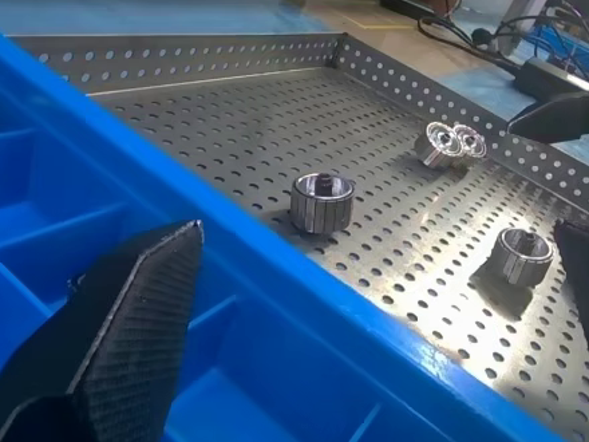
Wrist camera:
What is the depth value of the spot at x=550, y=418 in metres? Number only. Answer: 0.238
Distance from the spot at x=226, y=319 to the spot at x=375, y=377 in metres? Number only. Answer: 0.052
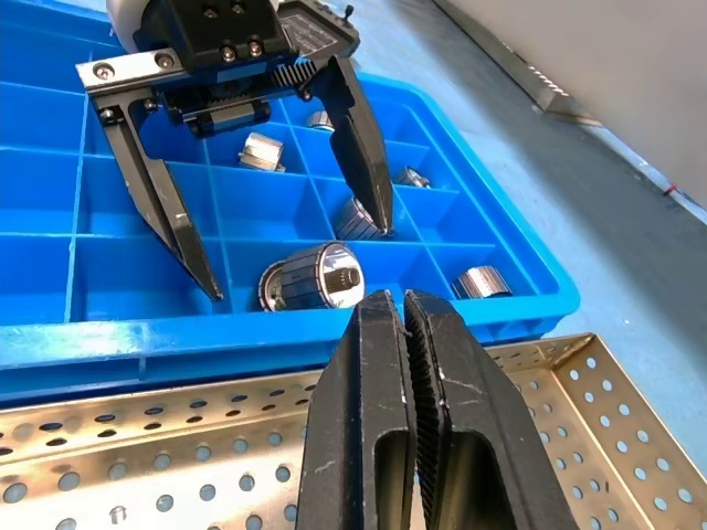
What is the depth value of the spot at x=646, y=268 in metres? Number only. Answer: 0.391
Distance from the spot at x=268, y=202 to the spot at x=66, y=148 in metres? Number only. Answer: 0.111
